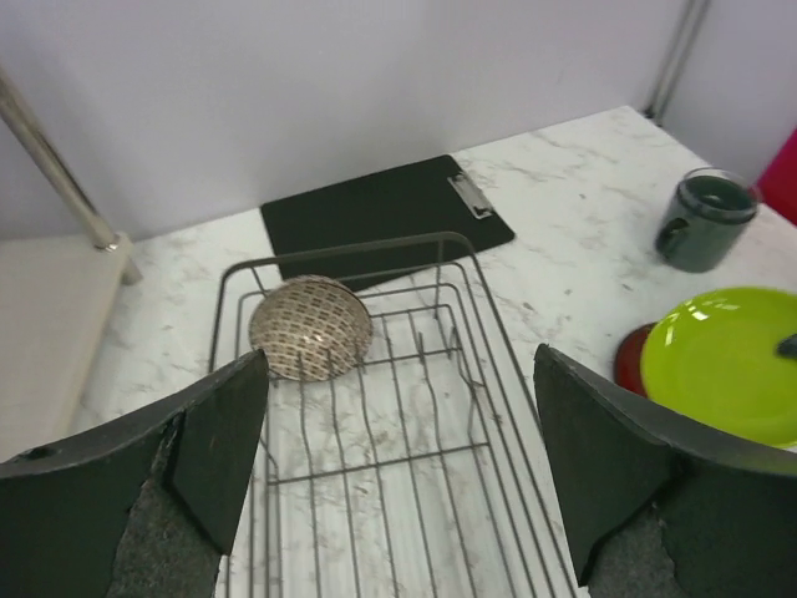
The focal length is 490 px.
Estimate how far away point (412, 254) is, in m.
0.64
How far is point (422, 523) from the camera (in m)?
0.43
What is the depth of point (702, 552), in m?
0.07
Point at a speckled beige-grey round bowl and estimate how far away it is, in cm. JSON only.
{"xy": [311, 324], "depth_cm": 47.8}
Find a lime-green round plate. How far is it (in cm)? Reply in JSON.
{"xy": [712, 366], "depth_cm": 42.6}
